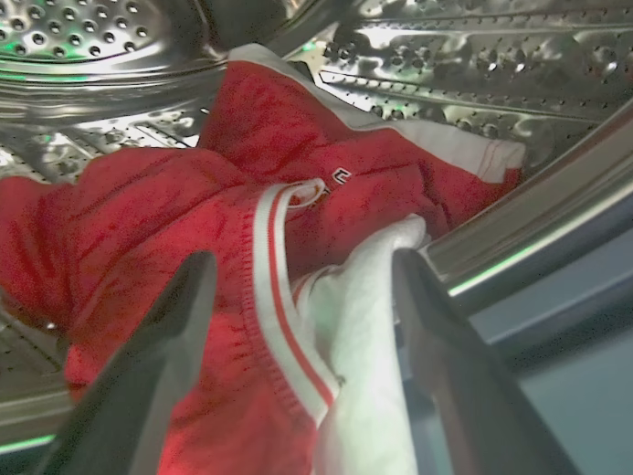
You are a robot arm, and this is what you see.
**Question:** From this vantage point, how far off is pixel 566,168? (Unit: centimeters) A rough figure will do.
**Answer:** 15 cm

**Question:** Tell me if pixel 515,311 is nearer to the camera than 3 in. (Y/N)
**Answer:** N

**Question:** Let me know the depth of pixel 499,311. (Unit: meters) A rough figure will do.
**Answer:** 0.14 m

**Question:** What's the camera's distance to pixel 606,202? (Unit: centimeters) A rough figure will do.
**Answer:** 13 cm

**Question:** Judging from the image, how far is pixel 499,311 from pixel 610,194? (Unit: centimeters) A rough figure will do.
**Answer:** 5 cm

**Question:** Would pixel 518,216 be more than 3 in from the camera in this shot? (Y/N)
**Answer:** Y

